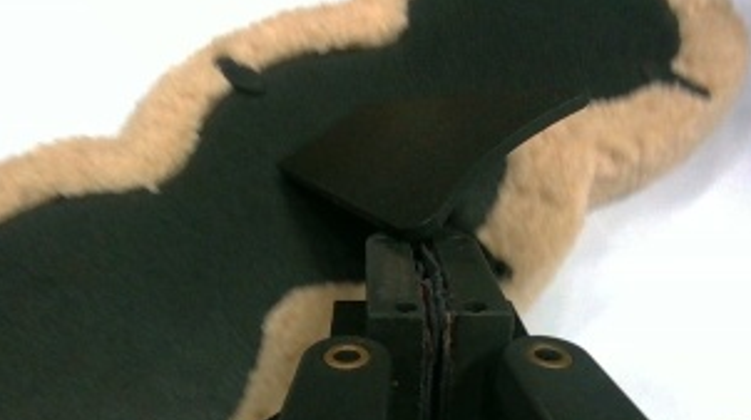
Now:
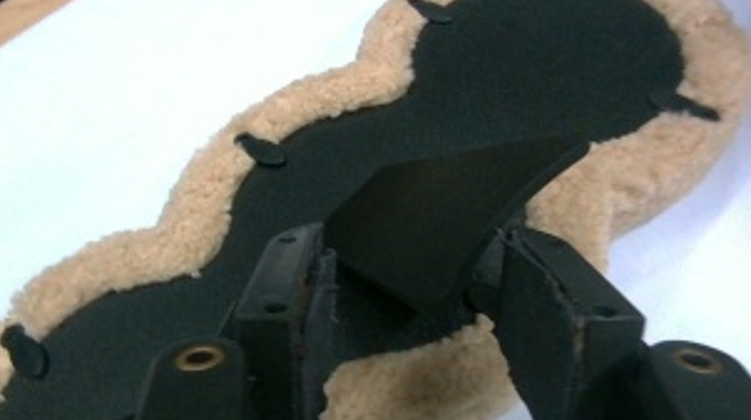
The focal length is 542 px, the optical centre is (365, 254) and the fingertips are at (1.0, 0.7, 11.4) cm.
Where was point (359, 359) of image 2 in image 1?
[314, 285]
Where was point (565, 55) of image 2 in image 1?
[564, 20]
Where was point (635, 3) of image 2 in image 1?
out of view
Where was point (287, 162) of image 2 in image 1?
[266, 91]
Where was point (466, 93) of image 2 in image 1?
[459, 44]
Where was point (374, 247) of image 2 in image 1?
[351, 174]
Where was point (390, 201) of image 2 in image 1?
[371, 133]
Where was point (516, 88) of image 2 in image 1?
[510, 45]
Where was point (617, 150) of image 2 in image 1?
[606, 111]
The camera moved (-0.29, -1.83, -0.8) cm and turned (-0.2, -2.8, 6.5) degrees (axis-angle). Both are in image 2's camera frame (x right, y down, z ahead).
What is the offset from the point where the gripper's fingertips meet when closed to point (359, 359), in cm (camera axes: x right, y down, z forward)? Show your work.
Same point in image 1: (314, 285)
Lens distortion: small
Without the rotation = (314, 285) rotated by (0.2, 2.8, -6.5) degrees = (344, 287)
Parallax in y = 287 − 359 = -72 px
Pixels from centre = 287 − 254 = 33 px
Depth = (focal length × move down − pixels from centre × move ahead) ÷ parallax = (542 × (-1.83) − 33 × (-0.8)) ÷ (-72) = (-991.86 − (-26.4)) ÷ (-72) = -965.46 ÷ (-72) = 13.4 cm
Right of the camera = (x − centre x) × depth ÷ focal length = (359 − 365) × 13.4 ÷ 542 = -0.1 cm
Down from the camera = (y − centre y) × depth ÷ focal length = (359 − 254) × 13.4 ÷ 542 = 2.6 cm
From the fingertips = (right, down, depth) − fingertips = (-0.1, 2.6, 13.4) − (1.0, 0.7, 11.4) = (-1.1, 1.9, 2.0) cm
Between the fingers? no
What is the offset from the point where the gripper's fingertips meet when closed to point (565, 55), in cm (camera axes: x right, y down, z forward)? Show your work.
Same point in image 1: (564, 20)
Lens distortion: small
Without the rotation = (564, 20) rotated by (0.2, 2.8, -6.5) degrees = (566, -10)
Parallax in y = -10 − 55 = -65 px
Pixels from centre = -10 − 254 = -264 px
Depth = (focal length × move down − pixels from centre × move ahead) ÷ parallax = (542 × (-1.83) − (-264) × (-0.8)) ÷ (-65) = (-991.86 − 211.2) ÷ (-65) = -1203.06 ÷ (-65) = 18.5 cm
Right of the camera = (x − centre x) × depth ÷ focal length = (565 − 365) × 18.5 ÷ 542 = 6.8 cm
Down from the camera = (y − centre y) × depth ÷ focal length = (55 − 254) × 18.5 ÷ 542 = -6.8 cm
From the fingertips = (right, down, depth) − fingertips = (6.8, -6.8, 18.5) − (1.0, 0.7, 11.4) = (5.8, -7.5, 7.1) cm
Between the fingers? no
